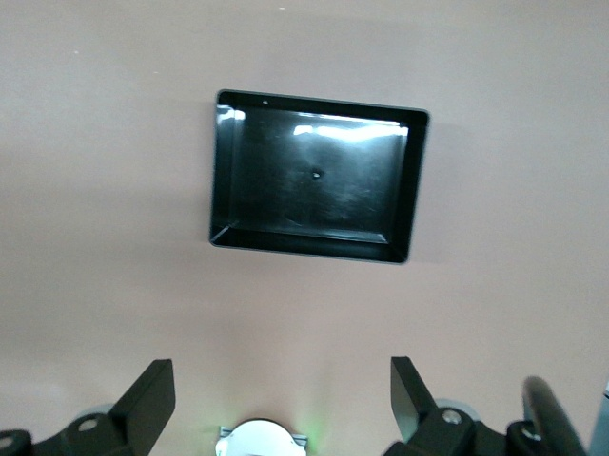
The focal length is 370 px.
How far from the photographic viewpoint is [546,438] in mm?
95

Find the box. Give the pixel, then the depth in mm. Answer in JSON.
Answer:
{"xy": [411, 189], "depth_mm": 639}

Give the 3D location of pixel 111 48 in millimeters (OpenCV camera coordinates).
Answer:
(-335, -311, 626)

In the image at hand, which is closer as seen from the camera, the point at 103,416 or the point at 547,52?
the point at 103,416

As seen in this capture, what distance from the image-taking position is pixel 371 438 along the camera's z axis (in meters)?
0.773

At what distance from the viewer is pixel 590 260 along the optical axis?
2.216ft

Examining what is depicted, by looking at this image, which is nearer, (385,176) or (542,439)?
(542,439)

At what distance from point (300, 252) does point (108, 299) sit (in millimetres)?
401

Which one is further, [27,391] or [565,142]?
[27,391]

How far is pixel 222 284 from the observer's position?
2.333 ft

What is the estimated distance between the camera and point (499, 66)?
2.005ft

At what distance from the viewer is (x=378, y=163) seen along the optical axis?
65.3 cm

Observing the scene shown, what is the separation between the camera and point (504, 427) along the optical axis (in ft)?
2.481

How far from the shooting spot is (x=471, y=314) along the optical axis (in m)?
0.706

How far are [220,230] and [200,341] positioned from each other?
0.795 ft

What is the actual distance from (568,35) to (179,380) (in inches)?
37.44

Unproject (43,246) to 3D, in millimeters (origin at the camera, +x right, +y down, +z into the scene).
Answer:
(-511, 33, 707)

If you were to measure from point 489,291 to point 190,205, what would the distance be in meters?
0.585
